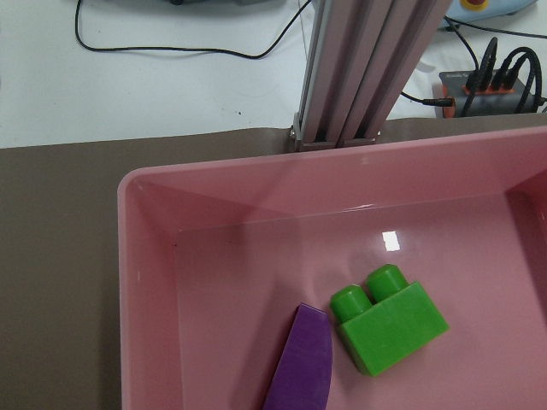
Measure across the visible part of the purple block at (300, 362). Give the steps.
Real span ≈ 3.5 cm
Opposite edges: (280, 355), (331, 373)
Span in pixels = √((331 − 280)² + (373 − 355)²) = 54 px
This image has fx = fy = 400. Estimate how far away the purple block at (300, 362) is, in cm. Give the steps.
Depth = focal length × real span ÷ span in pixels = 400 × 3.5 ÷ 54 = 25.9 cm
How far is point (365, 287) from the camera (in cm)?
31.0
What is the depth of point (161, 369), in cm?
24.1
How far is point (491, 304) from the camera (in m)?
0.309
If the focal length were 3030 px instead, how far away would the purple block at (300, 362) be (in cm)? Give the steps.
Depth = focal length × real span ÷ span in pixels = 3030 × 3.5 ÷ 54 = 196.4 cm
